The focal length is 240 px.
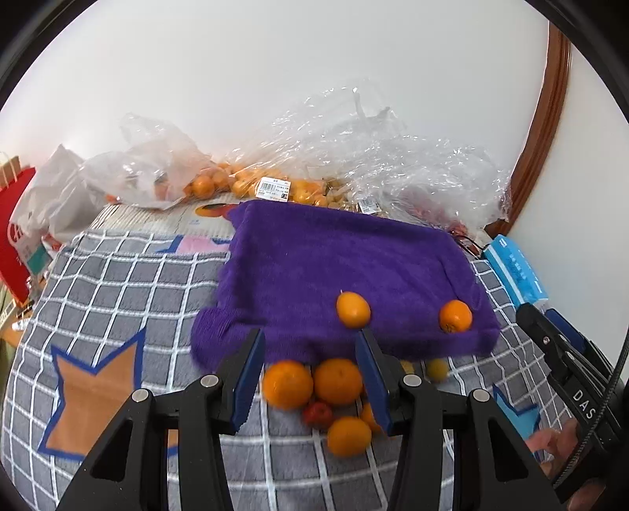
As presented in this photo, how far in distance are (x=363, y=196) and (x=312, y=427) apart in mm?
338

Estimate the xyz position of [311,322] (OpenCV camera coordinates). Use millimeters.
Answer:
(0, 49, 239)

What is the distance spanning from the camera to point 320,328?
0.235m

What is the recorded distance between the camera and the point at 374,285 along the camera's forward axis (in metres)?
0.295

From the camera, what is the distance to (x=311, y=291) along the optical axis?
0.882 ft

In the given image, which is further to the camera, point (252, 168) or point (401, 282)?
point (252, 168)

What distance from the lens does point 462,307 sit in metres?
0.243

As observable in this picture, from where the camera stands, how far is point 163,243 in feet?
0.904

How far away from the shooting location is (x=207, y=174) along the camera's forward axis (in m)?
0.364

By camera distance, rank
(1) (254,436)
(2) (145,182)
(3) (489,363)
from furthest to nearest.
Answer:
(2) (145,182), (3) (489,363), (1) (254,436)

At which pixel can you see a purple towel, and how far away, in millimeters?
(334,267), 303 millimeters

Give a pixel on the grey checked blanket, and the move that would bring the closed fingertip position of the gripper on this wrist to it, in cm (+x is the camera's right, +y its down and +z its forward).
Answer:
(118,283), offset (-22.6, -2.2, 8.9)

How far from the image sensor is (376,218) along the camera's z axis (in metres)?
0.353

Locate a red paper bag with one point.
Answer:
[9,261]

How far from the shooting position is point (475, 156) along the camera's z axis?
25.0 cm

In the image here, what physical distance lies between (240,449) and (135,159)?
0.331 m

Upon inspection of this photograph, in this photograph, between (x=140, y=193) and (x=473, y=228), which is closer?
(x=140, y=193)

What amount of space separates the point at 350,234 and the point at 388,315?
14.2 cm

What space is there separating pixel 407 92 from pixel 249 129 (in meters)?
0.313

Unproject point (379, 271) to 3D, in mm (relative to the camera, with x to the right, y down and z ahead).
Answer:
(92, -2, 315)

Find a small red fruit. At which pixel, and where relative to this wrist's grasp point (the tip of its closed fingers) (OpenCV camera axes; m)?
(317, 413), offset (0.006, 0.073, 0.034)
